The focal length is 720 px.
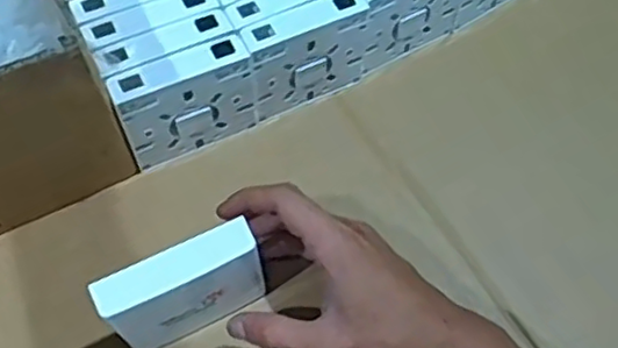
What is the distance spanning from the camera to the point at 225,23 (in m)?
0.47

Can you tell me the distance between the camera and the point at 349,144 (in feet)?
1.73

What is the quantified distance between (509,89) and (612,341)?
256 millimetres

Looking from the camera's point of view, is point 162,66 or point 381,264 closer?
point 381,264

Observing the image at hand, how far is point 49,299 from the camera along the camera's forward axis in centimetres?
47.0

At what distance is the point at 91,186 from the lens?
1.633 feet

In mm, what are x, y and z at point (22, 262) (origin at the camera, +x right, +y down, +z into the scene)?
(-180, 56, 481)

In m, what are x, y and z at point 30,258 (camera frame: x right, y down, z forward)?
(-0.175, 0.054, 0.481)

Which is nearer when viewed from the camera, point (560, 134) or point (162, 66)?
point (162, 66)

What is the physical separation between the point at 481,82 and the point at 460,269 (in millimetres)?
226

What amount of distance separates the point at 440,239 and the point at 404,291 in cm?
11.5

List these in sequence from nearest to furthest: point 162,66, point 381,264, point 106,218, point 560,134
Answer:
point 381,264 < point 162,66 < point 106,218 < point 560,134

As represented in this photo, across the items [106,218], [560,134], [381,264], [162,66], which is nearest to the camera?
[381,264]

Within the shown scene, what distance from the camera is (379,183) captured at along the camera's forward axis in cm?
51.2

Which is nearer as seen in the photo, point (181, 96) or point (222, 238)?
point (222, 238)

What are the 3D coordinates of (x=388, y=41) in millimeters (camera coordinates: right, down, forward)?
(59, -98, 532)

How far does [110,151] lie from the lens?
48.1 cm

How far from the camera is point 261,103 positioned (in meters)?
0.51

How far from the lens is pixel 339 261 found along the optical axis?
15.52 inches

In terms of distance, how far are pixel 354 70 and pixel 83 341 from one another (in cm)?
25.8

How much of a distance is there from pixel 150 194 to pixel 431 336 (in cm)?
22.6

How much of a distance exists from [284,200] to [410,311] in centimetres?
9.5

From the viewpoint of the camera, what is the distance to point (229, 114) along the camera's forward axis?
0.50m
